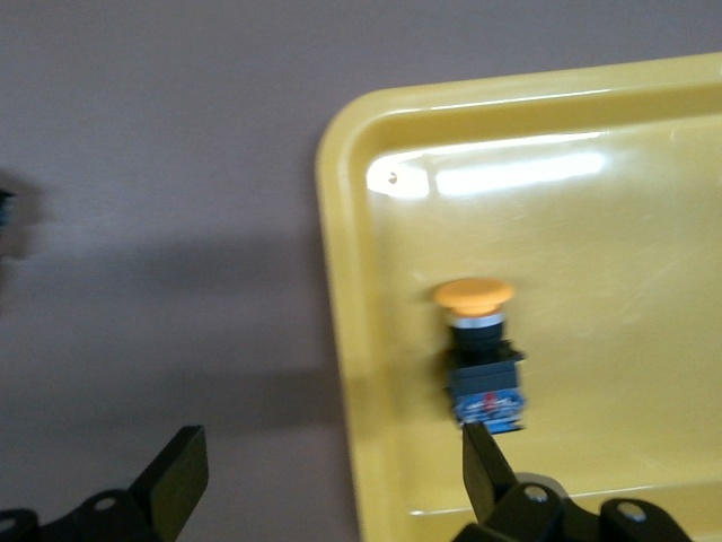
Please tell me the depth of the yellow-orange cap at pixel <474, 296> as seen from the camera. Measure in inches. -> roughly 8.6 in
Depth reading at the point at <492, 383>, in inches? -> roughly 8.8 in
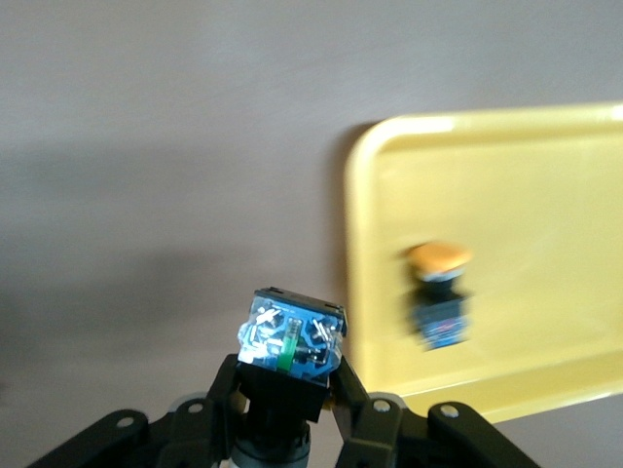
Please tell me the depth of the button at pixel <293, 336> as seen from the camera. Measure in inches. -> roughly 5.2 in
Depth reading at the yellow tray at pixel <545, 186>, in inches? -> roughly 12.3 in
